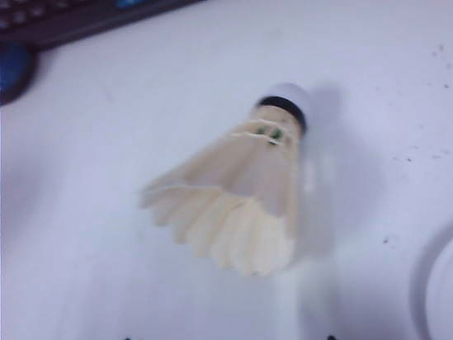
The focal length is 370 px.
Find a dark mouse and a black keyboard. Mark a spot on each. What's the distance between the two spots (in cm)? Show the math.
Dark mouse: at (17, 58), depth ≈ 28.6 cm
Black keyboard: at (41, 24), depth ≈ 29.7 cm
Offset in the image plane ≈ 3.3 cm
Depth offset = 29.7 - 28.6 = 1.1 cm
Distance = √(offset in the image plane² + depth offset²) = √(3.3² + 1.1²) = 3.5 cm
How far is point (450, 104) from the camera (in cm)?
16.6
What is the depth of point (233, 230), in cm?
17.4
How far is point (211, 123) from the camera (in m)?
0.210
